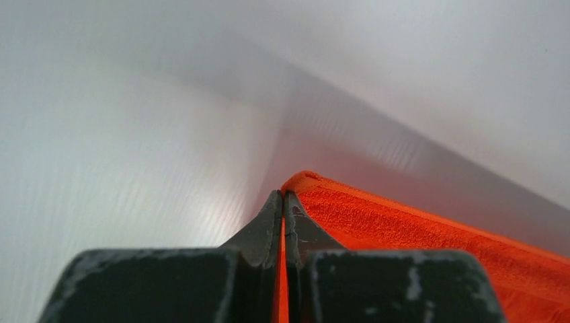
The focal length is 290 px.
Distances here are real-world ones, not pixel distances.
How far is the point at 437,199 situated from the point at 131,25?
0.855 ft

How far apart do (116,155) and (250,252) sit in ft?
0.47

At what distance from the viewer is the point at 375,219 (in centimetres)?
20.5

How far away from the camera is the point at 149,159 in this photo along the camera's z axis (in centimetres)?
18.3

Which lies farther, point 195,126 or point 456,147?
point 456,147

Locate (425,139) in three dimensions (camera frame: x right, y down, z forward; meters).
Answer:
(0.109, -0.018, 0.227)

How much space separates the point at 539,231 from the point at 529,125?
133 mm

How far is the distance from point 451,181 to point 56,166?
29.2 centimetres

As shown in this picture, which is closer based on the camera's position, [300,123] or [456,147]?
[300,123]

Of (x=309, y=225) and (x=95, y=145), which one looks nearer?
(x=309, y=225)

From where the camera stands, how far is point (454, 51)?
0.21m

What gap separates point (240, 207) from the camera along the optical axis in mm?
210

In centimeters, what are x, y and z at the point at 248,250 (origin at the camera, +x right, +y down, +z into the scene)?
(-1.0, 2.3, 7.6)

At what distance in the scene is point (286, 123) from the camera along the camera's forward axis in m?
0.20

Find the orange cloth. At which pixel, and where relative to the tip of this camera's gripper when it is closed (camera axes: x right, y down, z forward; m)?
(417, 235), offset (0.100, 0.037, 0.067)

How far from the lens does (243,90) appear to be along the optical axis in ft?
0.59

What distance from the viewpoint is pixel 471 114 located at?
22.9 centimetres

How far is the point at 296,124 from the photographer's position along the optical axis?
198 mm
